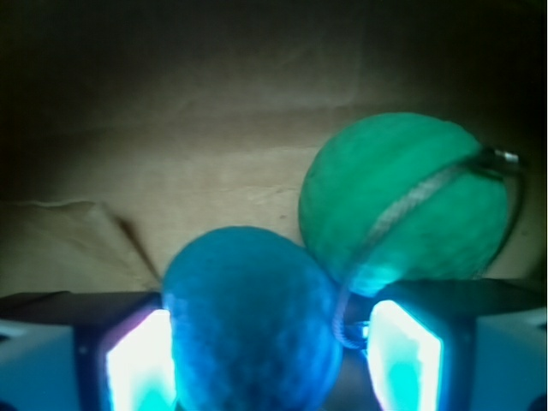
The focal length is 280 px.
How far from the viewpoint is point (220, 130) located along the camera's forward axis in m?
0.083

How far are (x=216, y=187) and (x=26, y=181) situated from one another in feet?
0.206

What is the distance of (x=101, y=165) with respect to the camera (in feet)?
0.281

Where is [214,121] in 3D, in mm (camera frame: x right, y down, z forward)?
(-14, -26, 83)

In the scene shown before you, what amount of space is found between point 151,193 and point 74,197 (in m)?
0.026

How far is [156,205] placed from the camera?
3.33 inches

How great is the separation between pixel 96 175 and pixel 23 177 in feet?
0.086

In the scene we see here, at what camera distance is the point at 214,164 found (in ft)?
0.277

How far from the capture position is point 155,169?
8.5 cm

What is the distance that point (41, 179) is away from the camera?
0.283ft

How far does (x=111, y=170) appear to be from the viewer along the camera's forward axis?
86 mm

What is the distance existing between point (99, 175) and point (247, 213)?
0.048 m

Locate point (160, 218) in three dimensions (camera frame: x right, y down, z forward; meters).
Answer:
(-0.030, 0.003, 0.084)

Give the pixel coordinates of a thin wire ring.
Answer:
(410, 200)

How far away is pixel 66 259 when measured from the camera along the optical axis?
0.086m

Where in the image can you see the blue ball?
[248,320]
